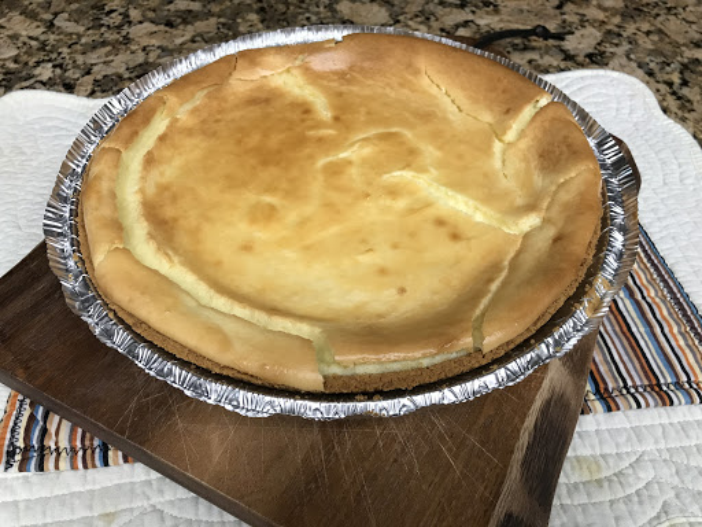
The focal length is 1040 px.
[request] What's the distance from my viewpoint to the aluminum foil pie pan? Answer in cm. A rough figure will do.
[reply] Roughly 37 centimeters
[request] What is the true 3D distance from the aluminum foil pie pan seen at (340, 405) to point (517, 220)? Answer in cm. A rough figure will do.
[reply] Roughly 11 centimeters
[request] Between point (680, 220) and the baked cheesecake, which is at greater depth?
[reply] Point (680, 220)
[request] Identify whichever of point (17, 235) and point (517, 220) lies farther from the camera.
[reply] Point (17, 235)
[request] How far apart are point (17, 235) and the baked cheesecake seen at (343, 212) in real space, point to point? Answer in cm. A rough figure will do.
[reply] Roughly 17 centimeters
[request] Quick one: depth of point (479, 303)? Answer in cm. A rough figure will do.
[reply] Roughly 38 centimeters
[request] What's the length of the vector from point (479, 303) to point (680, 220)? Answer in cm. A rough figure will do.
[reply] Roughly 18 centimeters
